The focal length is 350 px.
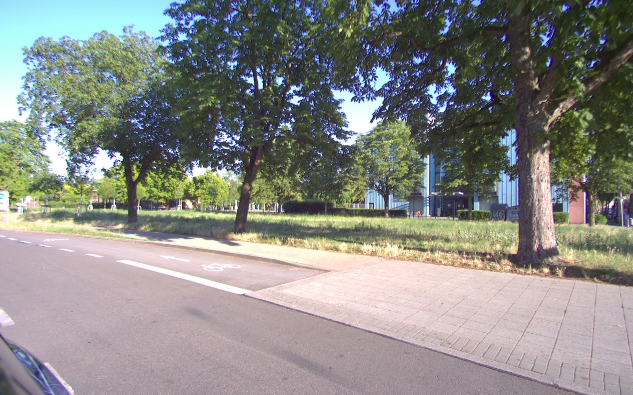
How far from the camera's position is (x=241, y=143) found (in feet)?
49.0

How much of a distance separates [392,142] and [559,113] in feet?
91.1

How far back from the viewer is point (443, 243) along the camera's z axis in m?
11.1

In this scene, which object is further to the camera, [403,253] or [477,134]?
[477,134]

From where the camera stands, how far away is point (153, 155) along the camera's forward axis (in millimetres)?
21231

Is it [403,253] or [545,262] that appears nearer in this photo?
[545,262]

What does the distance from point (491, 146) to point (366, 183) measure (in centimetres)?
2300

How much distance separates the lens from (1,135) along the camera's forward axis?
44321 mm

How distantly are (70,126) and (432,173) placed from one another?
43.8 metres

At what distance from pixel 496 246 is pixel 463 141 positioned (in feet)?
17.5

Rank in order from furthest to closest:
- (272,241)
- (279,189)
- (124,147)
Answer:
1. (279,189)
2. (124,147)
3. (272,241)

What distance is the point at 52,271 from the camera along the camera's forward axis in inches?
285

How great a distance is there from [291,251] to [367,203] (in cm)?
4529

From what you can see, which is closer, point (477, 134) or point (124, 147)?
point (477, 134)

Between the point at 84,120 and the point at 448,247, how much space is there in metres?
18.1

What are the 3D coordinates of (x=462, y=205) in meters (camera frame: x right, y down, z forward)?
(19.67, 1.08, 47.17)

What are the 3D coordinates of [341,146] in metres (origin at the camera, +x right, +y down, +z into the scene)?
(0.96, -1.92, 13.44)

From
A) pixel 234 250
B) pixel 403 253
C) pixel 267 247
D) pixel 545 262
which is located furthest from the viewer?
pixel 267 247

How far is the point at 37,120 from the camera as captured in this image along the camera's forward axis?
16.4 metres

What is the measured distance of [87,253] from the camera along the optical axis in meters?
9.86

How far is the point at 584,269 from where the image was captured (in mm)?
6410

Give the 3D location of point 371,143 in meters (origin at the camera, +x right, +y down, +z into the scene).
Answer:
(5.97, -5.74, 37.97)

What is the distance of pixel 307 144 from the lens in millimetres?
11101
